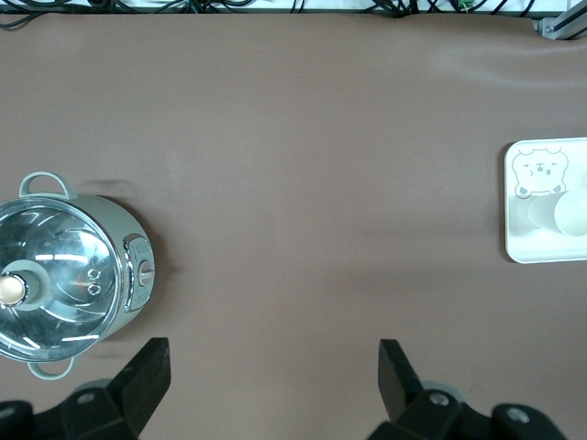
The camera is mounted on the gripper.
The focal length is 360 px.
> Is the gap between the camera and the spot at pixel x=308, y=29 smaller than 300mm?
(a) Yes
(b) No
(b) No
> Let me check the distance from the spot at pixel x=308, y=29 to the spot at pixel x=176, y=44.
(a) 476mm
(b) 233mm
(b) 233mm
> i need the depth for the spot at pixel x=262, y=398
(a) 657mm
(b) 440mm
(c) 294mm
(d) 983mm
(a) 657mm
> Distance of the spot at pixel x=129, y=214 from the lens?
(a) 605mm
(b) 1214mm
(a) 605mm
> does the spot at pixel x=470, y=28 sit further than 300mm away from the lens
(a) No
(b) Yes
(b) Yes
